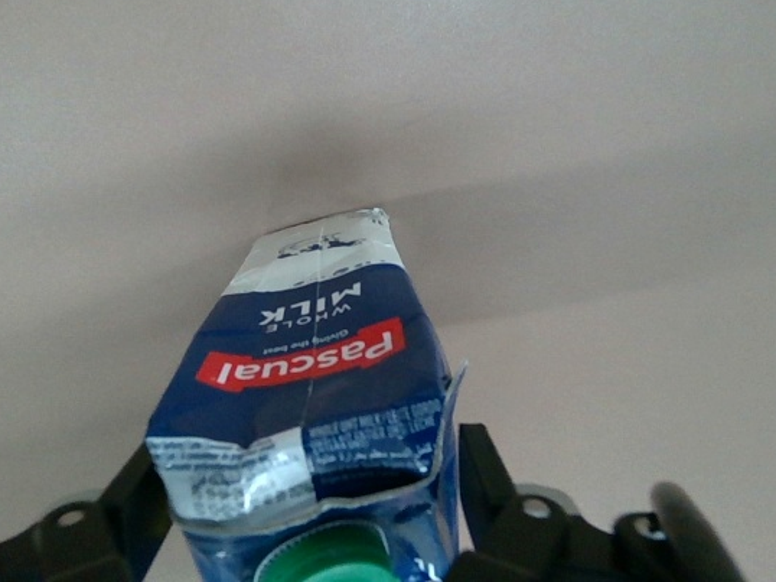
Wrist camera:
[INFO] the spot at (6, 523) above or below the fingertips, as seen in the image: below
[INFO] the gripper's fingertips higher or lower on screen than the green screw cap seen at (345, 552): higher
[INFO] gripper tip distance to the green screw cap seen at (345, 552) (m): 0.047
